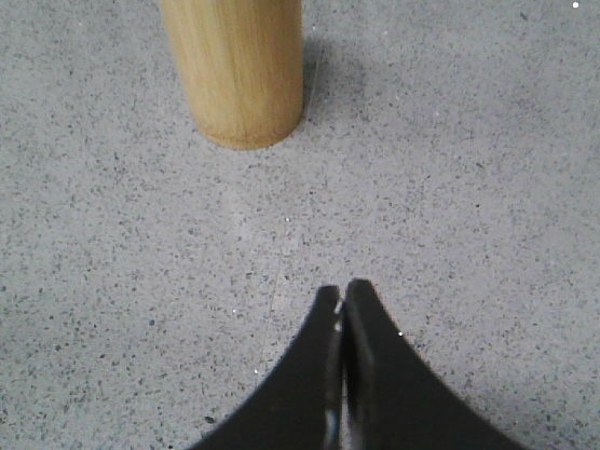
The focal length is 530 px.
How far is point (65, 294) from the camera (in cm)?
29.6
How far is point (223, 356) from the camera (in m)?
0.281
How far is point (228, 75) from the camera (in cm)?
29.9
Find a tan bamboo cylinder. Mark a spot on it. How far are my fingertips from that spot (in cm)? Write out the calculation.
Where the fingertips would meet: at (355, 324), depth ≈ 11.7 cm
Tan bamboo cylinder: at (233, 31), depth ≈ 27.4 cm
Ahead = object depth - fingertip depth = 27.4 - 11.7 = 15.7 cm
Right of the fingertips ≈ -5.9 cm
Down from the fingertips ≈ -10.7 cm
Distance = √(ahead² + right² + down²) = √(15.7² + (-5.9)² + (-10.7)²) = 19.9 cm
